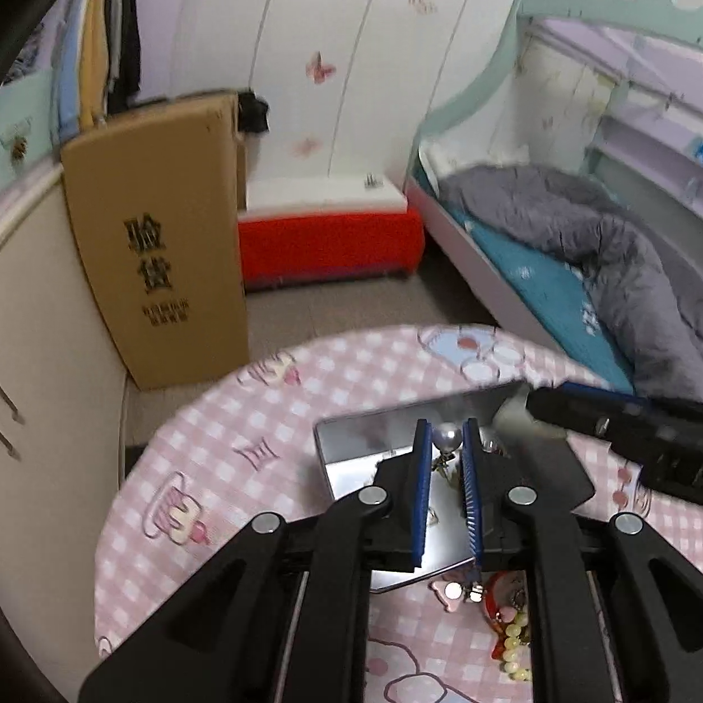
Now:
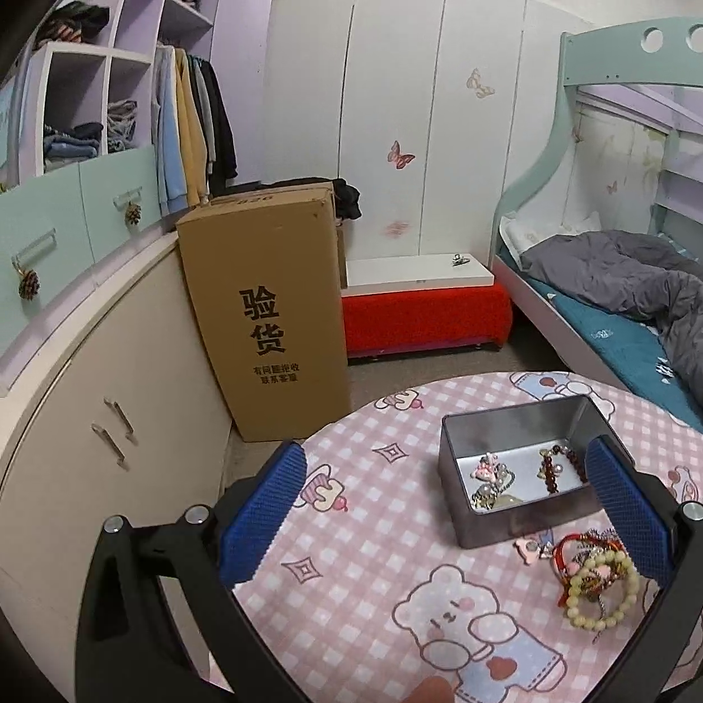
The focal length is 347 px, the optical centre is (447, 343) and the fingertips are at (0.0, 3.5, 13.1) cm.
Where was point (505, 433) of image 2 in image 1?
[408, 429]
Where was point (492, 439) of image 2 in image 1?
[391, 436]
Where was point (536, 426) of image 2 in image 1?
[454, 411]
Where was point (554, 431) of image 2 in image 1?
[479, 416]
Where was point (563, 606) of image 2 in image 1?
[499, 659]
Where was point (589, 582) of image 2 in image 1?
[527, 632]
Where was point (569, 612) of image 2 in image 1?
[508, 667]
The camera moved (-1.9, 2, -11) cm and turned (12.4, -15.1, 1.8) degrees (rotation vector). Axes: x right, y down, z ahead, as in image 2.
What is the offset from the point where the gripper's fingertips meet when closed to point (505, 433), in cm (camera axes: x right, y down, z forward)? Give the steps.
Same point in image 1: (408, 429)
Lens distortion: small
Corrected for the turn = (408, 429) rotated by (-12.4, 15.1, -1.8) degrees = (505, 516)
Disparity in y = 516 - 433 = 83 px
Pixels from centre = 516 - 343 = 173 px
Depth = (focal length · move down - pixels from centre · move ahead) / disparity = (347 · 2 - 173 · (-11)) / 83 = (694 - (-1903)) / 83 = 2597 / 83 = 31.3 cm
Right of the camera ≈ 5.4 cm
Down from the camera ≈ 8.4 cm
From the fingertips = (right, down, depth) - fingertips = (5.4, 8.4, 31.3) - (0.0, 3.5, 13.1) = (5.4, 4.9, 18.2) cm
Would closing now pinch that exact spot? no
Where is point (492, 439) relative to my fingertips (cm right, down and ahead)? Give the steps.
Same point in image 1: (391, 436)
Lens distortion: small
Corrected for the turn = (391, 436) rotated by (-12.4, 15.1, -1.8) degrees = (487, 523)
Disparity in y = 523 - 439 = 84 px
Pixels from centre = 523 - 343 = 180 px
Depth = (focal length · move down - pixels from centre · move ahead) / disparity = (347 · 2 - 180 · (-11)) / 84 = (694 - (-1980)) / 84 = 2674 / 84 = 31.8 cm
Right of the camera ≈ 4.2 cm
Down from the camera ≈ 9.1 cm
From the fingertips = (right, down, depth) - fingertips = (4.2, 9.1, 31.8) - (0.0, 3.5, 13.1) = (4.2, 5.6, 18.7) cm
Would closing now pinch that exact spot? no
